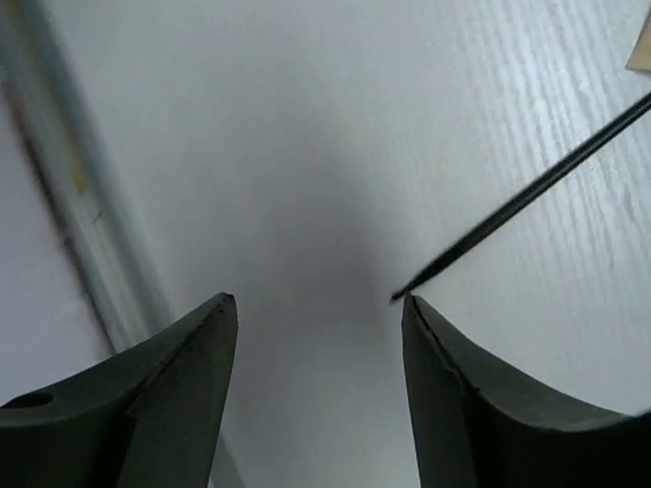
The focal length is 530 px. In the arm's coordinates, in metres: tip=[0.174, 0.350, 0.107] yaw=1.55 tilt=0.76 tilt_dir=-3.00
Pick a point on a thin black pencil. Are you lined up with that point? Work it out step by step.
Thin black pencil: at (634, 113)
Going straight down, the gripper lands at: (357, 259)
Gap right in the picture ≈ 0.110 m
Gap up in the picture ≈ 0.063 m
Picture right, in the arm's axes = (cos(yaw), sin(yaw)) = (cos(1.55), sin(1.55)) = (0.021, 1.000)
Picture up, in the arm's axes = (-sin(yaw), cos(yaw)) = (-1.000, 0.021)
Move = gap right × picture right + gap up × picture up = 0.110 × (0.021, 1.000) + 0.063 × (-1.000, 0.021) = (-0.061, 0.111) m
Goal = tip + move = (0.174, 0.350) + (-0.061, 0.111) = (0.113, 0.461) m
Length of the move = √((-0.061)² + 0.111²) = 0.127 m
Lined up (within 0.02 m)? 0.127 ≥ 0.02, so no
